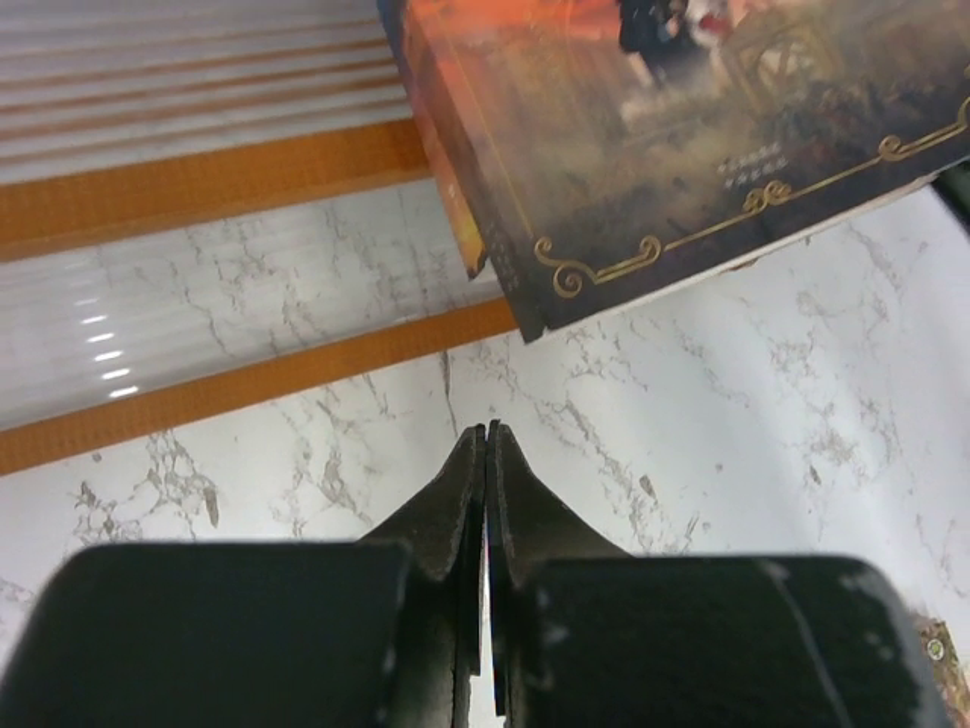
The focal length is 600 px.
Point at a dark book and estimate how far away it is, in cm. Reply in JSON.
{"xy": [628, 147], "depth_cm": 15.9}
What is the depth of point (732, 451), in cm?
39.2
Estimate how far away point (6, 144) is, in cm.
30.4
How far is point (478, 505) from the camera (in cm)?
9.4
